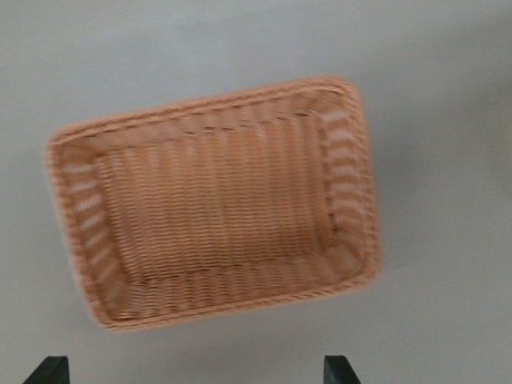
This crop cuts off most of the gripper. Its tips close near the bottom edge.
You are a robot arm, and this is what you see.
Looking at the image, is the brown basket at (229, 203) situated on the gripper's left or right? Right.
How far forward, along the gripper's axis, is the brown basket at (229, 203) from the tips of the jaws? 15 in.
